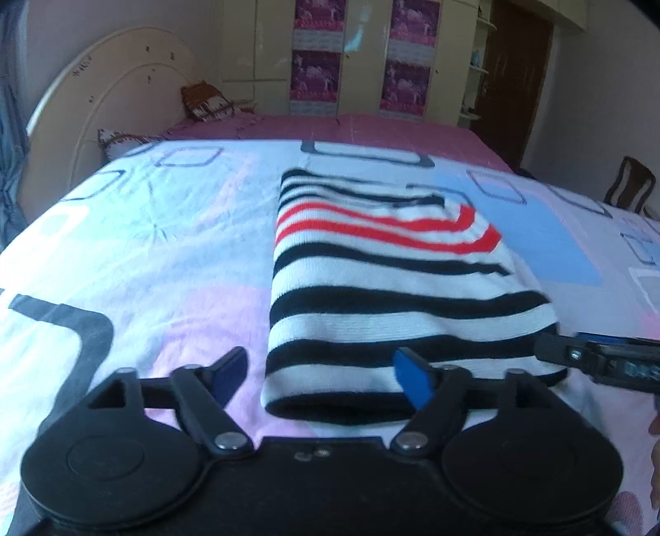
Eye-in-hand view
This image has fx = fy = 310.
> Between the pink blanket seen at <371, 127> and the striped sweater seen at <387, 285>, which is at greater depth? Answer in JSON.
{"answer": "pink blanket"}
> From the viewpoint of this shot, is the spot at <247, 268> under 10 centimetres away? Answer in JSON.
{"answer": false}
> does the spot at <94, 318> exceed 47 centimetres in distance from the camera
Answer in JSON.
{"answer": false}
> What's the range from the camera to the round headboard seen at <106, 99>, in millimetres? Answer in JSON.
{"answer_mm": 795}
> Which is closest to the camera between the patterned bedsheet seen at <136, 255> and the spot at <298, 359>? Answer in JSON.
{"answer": "spot at <298, 359>"}
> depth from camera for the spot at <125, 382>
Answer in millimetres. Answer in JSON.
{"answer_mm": 77}
